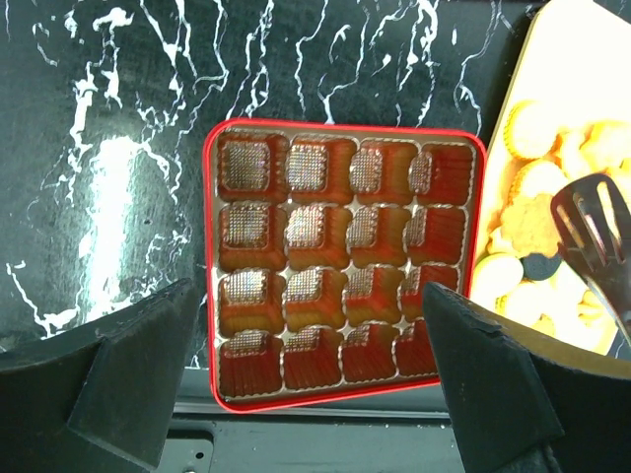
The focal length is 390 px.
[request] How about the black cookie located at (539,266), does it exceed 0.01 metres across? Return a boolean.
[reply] true
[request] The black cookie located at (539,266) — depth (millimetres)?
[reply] It's roughly 343 millimetres from the lens.
